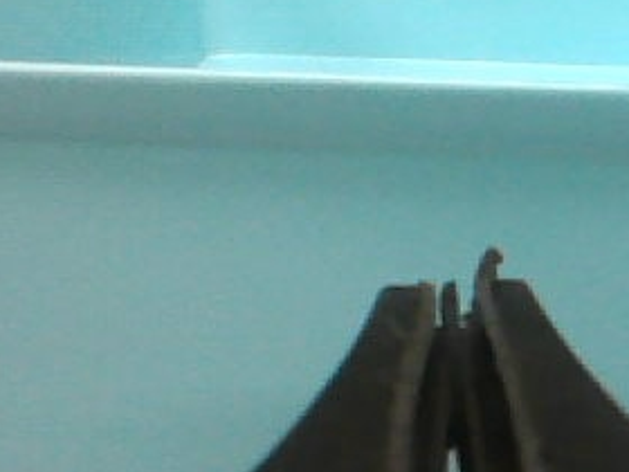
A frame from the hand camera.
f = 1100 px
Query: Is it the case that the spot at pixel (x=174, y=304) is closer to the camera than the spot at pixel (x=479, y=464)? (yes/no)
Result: No
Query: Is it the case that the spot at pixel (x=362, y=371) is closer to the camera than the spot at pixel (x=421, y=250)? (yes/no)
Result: Yes
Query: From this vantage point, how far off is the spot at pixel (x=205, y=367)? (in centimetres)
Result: Approx. 22.9 cm
